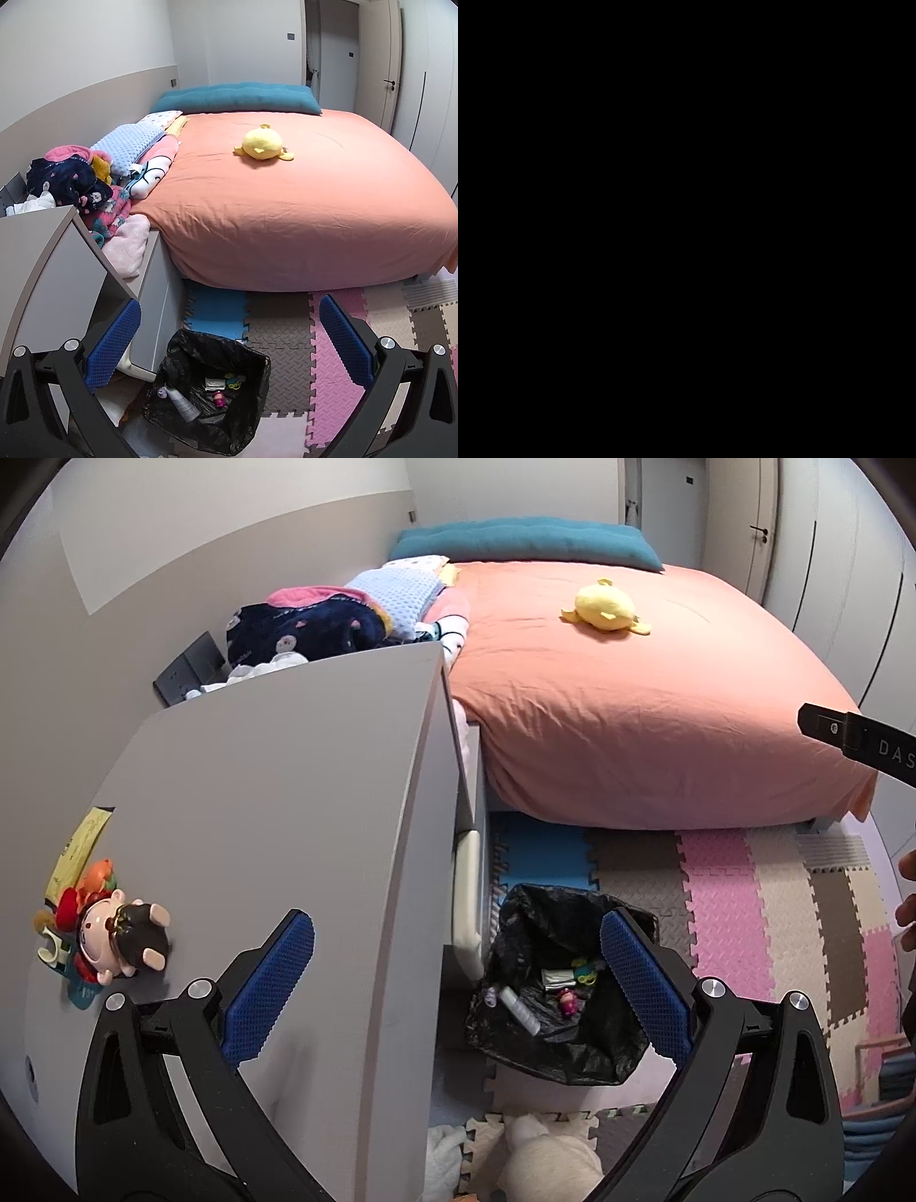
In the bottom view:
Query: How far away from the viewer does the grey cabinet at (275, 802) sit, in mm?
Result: 219 mm or so.
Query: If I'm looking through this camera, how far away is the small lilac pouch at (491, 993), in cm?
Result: The depth is 65.1 cm.
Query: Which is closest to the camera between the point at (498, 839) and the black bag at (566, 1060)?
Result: Looks like the black bag at (566, 1060).
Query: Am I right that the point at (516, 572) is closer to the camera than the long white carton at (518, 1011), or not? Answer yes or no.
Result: no
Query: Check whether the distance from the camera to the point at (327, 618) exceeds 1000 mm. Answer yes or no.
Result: no
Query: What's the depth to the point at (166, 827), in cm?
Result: Somewhere near 22.5 cm.
